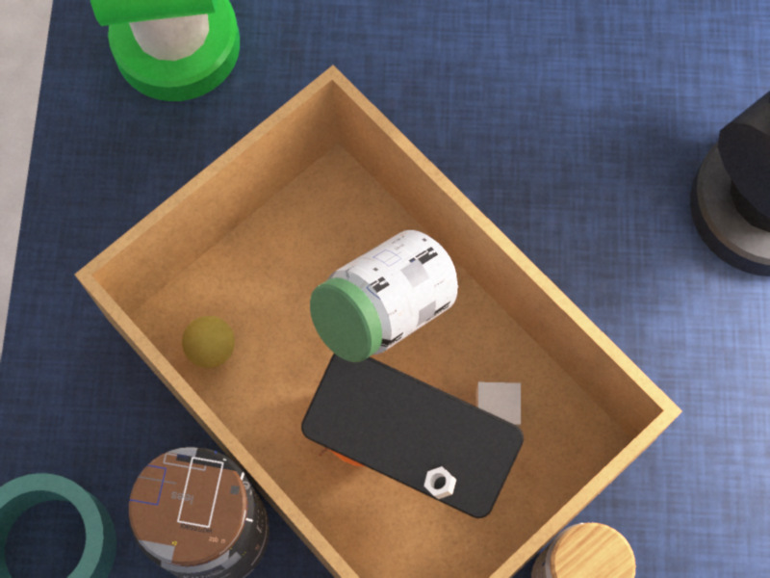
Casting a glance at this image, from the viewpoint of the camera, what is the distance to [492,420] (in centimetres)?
94.2

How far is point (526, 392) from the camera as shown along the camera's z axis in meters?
1.044

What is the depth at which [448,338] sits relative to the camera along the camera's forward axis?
3.473 ft

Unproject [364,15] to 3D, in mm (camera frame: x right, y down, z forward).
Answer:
(-19, -249, 1158)

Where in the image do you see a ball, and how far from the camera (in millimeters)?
(208, 341), 1016 millimeters

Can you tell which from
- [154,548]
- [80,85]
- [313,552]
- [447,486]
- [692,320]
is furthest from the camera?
[80,85]

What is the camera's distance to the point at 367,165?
109.4cm

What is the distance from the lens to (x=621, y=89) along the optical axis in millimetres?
1133

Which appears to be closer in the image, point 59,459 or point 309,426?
point 309,426

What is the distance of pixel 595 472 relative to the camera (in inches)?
40.25

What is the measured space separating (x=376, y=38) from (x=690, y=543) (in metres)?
0.517

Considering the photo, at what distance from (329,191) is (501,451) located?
292mm

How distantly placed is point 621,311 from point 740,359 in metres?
0.105

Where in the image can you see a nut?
(432, 479)

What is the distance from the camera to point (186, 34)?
1.076 m

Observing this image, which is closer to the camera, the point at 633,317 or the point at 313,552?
the point at 313,552

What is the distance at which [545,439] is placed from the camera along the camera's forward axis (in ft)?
3.383

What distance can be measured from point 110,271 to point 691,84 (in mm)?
537

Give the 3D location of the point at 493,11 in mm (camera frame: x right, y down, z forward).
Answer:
(99, -253, 1159)
